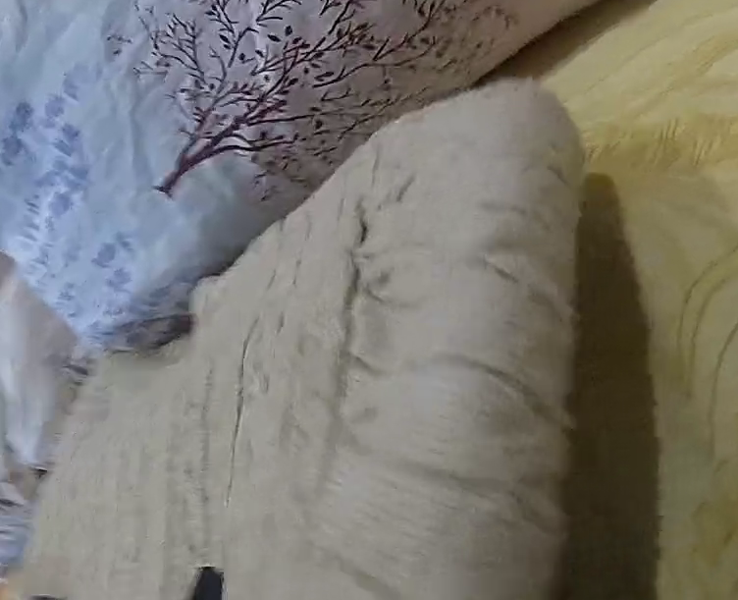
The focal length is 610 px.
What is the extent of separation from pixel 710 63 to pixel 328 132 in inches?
4.57

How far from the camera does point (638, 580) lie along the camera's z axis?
90 millimetres

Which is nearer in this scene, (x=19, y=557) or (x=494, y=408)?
(x=494, y=408)

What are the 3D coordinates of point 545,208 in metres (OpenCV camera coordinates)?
(0.028, -0.016, 0.095)

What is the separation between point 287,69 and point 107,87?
0.063 meters

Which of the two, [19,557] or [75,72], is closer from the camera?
[75,72]

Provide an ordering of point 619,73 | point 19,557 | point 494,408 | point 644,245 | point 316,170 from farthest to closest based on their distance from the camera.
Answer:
1. point 19,557
2. point 316,170
3. point 619,73
4. point 644,245
5. point 494,408

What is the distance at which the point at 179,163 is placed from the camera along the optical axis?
20.1 cm

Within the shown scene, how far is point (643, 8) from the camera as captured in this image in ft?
0.482

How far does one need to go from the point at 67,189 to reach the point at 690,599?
0.242 metres

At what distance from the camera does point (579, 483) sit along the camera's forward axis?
0.109 metres

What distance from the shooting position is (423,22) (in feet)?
0.519

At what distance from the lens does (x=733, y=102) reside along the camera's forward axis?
0.114m

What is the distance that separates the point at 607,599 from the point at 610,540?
0.011 metres

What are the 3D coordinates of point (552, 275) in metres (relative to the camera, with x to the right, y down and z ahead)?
(0.028, -0.005, 0.091)

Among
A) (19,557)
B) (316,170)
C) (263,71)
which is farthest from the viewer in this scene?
(19,557)

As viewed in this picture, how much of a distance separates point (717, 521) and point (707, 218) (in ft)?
0.197

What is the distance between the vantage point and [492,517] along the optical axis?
0.073 metres

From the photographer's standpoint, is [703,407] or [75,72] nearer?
[703,407]

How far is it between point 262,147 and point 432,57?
0.062 meters

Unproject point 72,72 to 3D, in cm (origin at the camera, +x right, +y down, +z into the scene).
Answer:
(-9.8, -8.3, 18.1)

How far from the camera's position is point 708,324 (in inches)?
4.00

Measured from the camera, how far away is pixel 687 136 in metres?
0.121
